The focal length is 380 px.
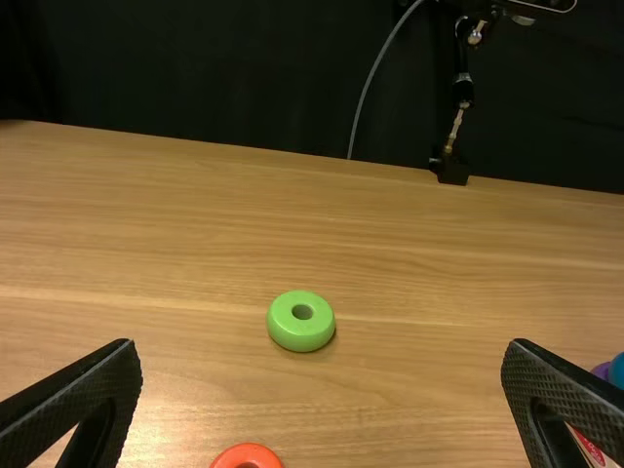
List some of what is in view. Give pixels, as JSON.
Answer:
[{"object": "light green ring", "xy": [300, 339]}]

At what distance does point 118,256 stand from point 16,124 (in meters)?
0.368

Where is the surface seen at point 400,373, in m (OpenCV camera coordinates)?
(0.062, 0.104, 0.279)

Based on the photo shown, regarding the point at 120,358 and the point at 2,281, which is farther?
the point at 2,281

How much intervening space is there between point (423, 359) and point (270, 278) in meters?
0.146

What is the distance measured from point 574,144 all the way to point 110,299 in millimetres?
804

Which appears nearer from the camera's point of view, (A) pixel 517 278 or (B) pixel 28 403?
(B) pixel 28 403

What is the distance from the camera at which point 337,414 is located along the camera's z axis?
245 millimetres

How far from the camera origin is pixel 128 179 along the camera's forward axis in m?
0.458

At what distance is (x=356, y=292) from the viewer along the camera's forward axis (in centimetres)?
34.9

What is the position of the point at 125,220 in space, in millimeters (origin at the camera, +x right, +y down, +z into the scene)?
(-193, -11, 386)

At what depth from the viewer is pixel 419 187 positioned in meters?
0.569

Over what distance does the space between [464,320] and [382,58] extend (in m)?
0.438

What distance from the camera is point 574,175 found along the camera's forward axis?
0.747 m

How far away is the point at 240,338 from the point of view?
0.285 m

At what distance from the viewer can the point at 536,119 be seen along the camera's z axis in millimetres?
684

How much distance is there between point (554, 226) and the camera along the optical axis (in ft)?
1.722

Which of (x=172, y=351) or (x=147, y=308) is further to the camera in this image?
(x=147, y=308)
